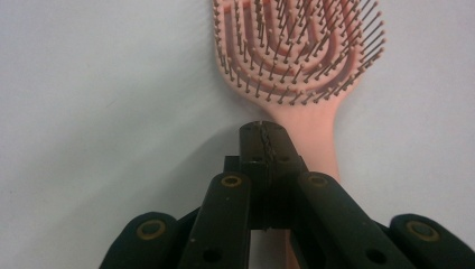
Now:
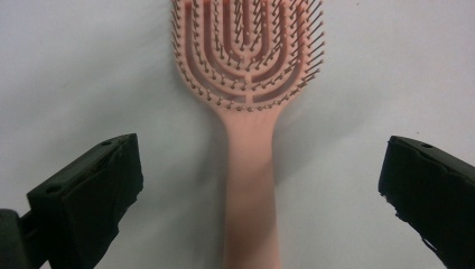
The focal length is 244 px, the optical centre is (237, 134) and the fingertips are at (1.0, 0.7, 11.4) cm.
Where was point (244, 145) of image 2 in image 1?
[303, 141]
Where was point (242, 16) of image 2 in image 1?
[285, 11]
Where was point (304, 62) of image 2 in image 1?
[356, 50]
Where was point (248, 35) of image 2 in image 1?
[293, 29]
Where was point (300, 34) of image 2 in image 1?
[348, 24]
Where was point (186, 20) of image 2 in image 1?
[226, 23]
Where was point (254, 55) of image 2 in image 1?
[302, 48]
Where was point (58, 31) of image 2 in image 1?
[104, 53]
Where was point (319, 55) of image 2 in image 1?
[373, 42]
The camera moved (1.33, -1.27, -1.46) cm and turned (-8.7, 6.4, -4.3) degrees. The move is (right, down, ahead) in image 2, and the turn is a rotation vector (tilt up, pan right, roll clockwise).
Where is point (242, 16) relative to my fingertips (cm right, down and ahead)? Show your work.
Match in image 1: (285, 11)
Lens distortion: small
Corrected for the turn = (285, 11) rotated by (8.7, -6.4, 4.3) degrees = (271, -33)
Disparity in y = -33 - 16 = -49 px
Pixels from centre = -33 - 134 = -167 px
Depth = (focal length * move down - pixels from centre * move ahead) / disparity = (244 * (-1.27) - (-167) * (-1.46)) / (-49) = (-309.88 - 243.82) / (-49) = -553.7 / (-49) = 11.3 cm
Right of the camera = (x - centre x) * depth / focal length = (242 - 237) * 11.3 / 244 = 0.2 cm
Down from the camera = (y - centre y) * depth / focal length = (16 - 134) * 11.3 / 244 = -5.5 cm
From the fingertips = (right, down, depth) - fingertips = (0.2, -5.5, 11.3) - (1.0, 0.7, 11.4) = (-0.8, -6.2, -0.1) cm
Between the fingers? no
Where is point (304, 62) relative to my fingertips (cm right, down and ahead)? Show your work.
Match in image 1: (356, 50)
Lens distortion: small
Corrected for the turn = (356, 50) rotated by (8.7, -6.4, 4.3) degrees = (337, 20)
Disparity in y = 20 - 62 = -42 px
Pixels from centre = 20 - 134 = -114 px
Depth = (focal length * move down - pixels from centre * move ahead) / disparity = (244 * (-1.27) - (-114) * (-1.46)) / (-42) = (-309.88 - 166.44) / (-42) = -476.32 / (-42) = 11.3 cm
Right of the camera = (x - centre x) * depth / focal length = (304 - 237) * 11.3 / 244 = 3.1 cm
Down from the camera = (y - centre y) * depth / focal length = (62 - 134) * 11.3 / 244 = -3.3 cm
From the fingertips = (right, down, depth) - fingertips = (3.1, -3.3, 11.3) - (1.0, 0.7, 11.4) = (2.1, -4.0, -0.1) cm
Between the fingers? no
